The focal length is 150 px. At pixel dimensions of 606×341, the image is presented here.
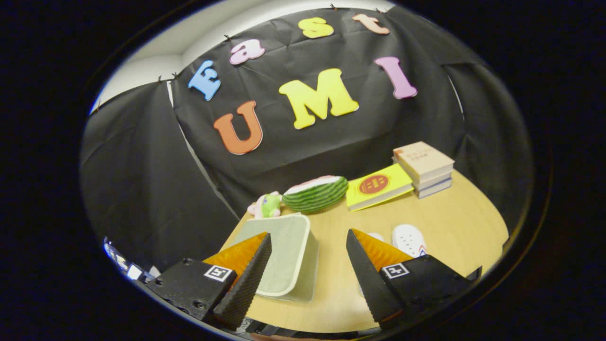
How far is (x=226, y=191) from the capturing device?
40.24 inches

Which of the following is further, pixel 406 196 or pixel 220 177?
pixel 220 177

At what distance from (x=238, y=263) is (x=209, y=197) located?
1.123 meters

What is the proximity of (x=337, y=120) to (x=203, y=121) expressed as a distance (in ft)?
2.820

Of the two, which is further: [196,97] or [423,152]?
[196,97]

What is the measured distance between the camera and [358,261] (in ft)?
0.326

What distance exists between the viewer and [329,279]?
12.46 inches

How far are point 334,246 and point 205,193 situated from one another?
3.226 feet

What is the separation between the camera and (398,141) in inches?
27.33

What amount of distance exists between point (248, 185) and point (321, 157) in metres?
0.521

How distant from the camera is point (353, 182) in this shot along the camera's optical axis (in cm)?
69.2

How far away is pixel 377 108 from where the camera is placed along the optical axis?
64.1 cm

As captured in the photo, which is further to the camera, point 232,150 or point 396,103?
point 232,150

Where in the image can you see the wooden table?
[455,222]

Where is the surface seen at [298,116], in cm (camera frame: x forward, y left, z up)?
(72.5, 4.5, 32.3)

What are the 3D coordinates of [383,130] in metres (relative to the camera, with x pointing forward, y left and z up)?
(0.685, -0.388, 0.246)

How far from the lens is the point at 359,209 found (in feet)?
1.859

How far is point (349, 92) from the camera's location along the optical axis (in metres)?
0.632
